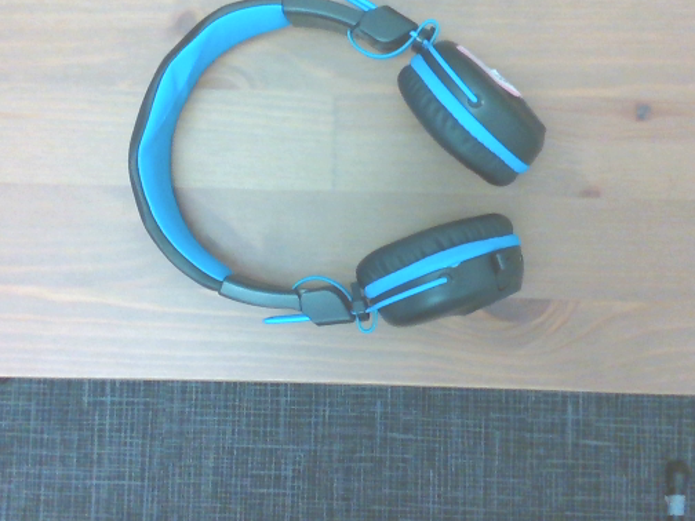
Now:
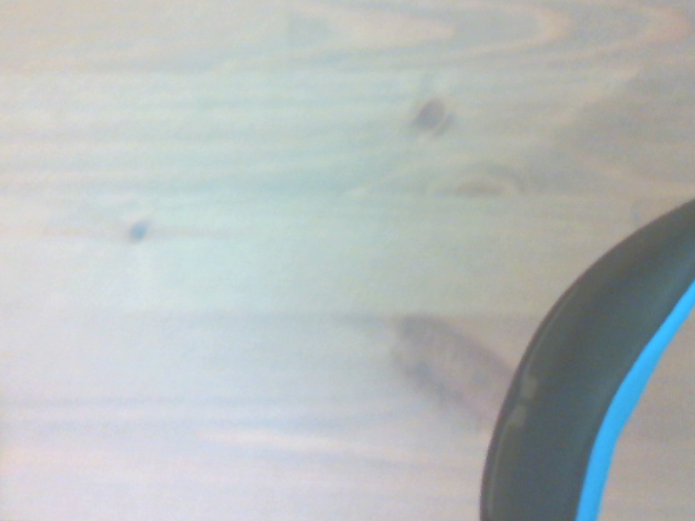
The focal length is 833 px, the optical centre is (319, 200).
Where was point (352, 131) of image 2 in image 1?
[119, 35]
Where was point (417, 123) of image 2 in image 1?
[173, 29]
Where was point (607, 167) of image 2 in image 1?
[320, 70]
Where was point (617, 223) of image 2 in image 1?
[327, 116]
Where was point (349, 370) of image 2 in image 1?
[111, 230]
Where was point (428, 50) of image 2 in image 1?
out of view
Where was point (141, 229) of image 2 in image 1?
out of view
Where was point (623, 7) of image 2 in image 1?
out of view
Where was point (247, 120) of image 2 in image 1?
[35, 24]
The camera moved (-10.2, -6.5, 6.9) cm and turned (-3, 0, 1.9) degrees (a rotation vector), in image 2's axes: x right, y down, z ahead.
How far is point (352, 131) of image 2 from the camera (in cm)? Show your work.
Same point in image 1: (119, 35)
Lens distortion: small
Corrected for the turn = (119, 35) rotated by (3, 0, -1.9) degrees = (111, -4)
Parallax in x = 111 − 352 = -241 px
Pixels from centre = 111 − 319 = -208 px
Depth = (focal length × move right − pixels from centre × move ahead) / parallax = (833 × (-10.2) − (-208) × 6.9) / (-241) = (-8496.6 − (-1435.2)) / (-241) = -7061.4 / (-241) = 29.3 cm
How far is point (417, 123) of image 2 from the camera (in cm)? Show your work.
Same point in image 1: (173, 29)
Lens distortion: small
Corrected for the turn = (173, 29) rotated by (3, 0, -1.9) degrees = (165, -12)
Parallax in x = 165 − 417 = -252 px
Pixels from centre = 165 − 319 = -154 px
Depth = (focal length × move right − pixels from centre × move ahead) / parallax = (833 × (-10.2) − (-154) × 6.9) / (-252) = (-8496.6 − (-1062.6)) / (-252) = -7434 / (-252) = 29.5 cm
